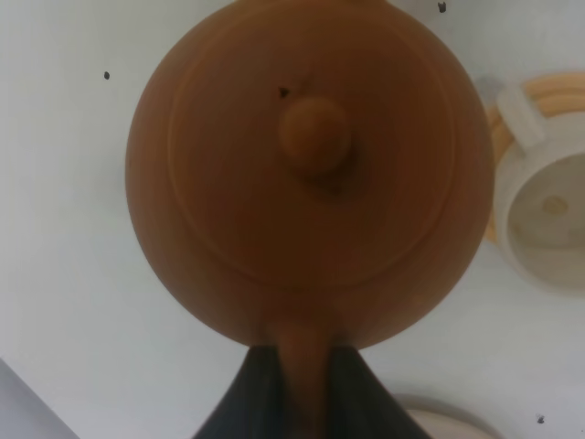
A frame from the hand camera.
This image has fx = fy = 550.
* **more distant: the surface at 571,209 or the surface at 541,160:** surface at 571,209
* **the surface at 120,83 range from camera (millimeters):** 222
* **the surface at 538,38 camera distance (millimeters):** 182
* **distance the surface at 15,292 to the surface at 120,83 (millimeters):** 137
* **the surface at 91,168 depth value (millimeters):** 248
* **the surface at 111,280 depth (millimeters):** 276
